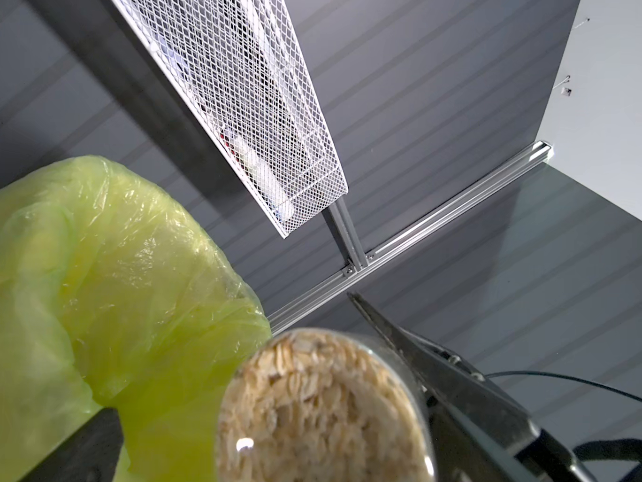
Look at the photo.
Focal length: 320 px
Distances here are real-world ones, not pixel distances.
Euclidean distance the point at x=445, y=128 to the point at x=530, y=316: 38.0 centimeters
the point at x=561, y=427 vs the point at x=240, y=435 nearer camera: The point at x=240, y=435
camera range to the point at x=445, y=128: 64.3 centimeters
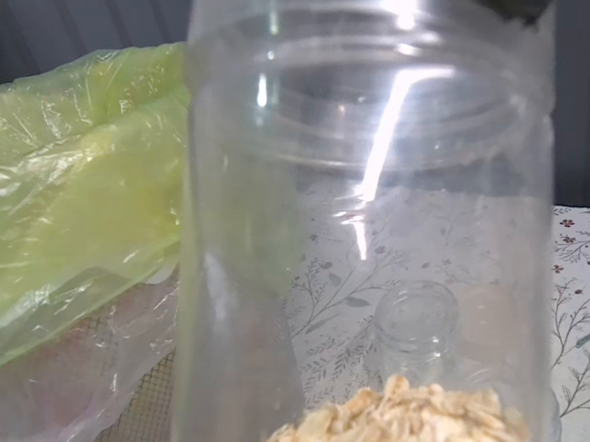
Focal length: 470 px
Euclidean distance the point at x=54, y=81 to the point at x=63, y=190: 24.8 centimeters
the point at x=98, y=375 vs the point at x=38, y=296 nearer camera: The point at x=38, y=296
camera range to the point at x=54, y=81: 40.0 centimeters
